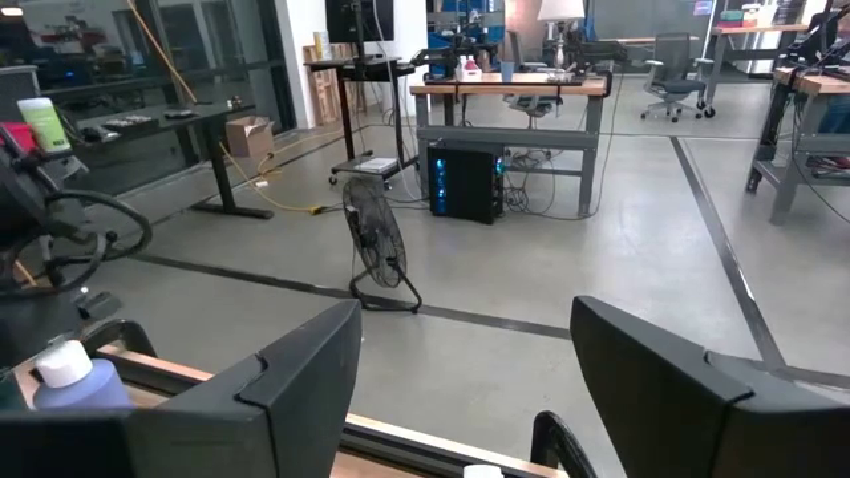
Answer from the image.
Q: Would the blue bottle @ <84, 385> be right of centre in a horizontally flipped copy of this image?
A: yes
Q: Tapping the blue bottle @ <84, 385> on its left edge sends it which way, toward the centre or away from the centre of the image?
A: toward the centre
